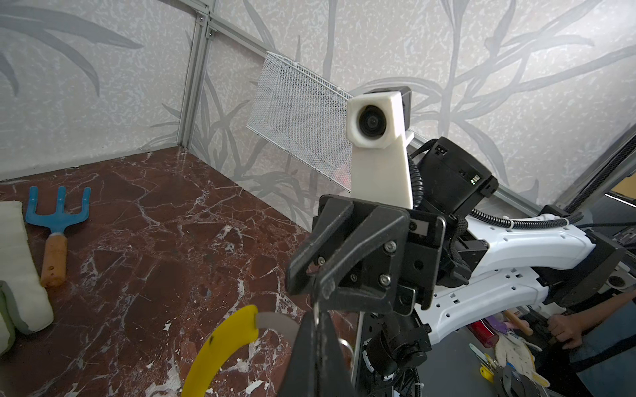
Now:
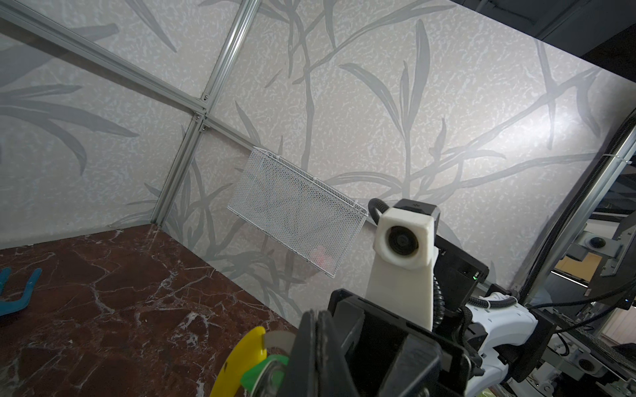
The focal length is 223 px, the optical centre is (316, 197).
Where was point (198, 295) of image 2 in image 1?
[231, 211]
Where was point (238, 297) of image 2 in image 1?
[267, 213]
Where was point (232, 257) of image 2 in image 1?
[258, 178]
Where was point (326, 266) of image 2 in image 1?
[350, 185]
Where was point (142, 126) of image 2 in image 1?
[143, 35]
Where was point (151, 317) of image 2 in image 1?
[192, 229]
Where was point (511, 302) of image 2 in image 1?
[558, 223]
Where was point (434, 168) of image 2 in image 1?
[488, 67]
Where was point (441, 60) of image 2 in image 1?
out of view
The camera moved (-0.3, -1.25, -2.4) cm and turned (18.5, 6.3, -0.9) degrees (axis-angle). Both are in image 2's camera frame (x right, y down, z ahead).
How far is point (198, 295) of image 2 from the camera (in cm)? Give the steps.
Match in image 1: (231, 211)
Lens distortion: small
Corrected for the turn = (231, 211) rotated by (-18.5, -6.3, 0.9) degrees = (192, 289)
Shift in x = 192 - 198 = -6 px, too small to triangulate
Depth by eye ≈ 55.6 cm
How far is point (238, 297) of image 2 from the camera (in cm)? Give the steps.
Match in image 1: (267, 213)
Lens distortion: small
Corrected for the turn = (267, 213) rotated by (-18.5, -6.3, 0.9) degrees = (234, 291)
Shift in y = 291 - 297 = -6 px, too small to triangulate
Depth by eye ≈ 62.5 cm
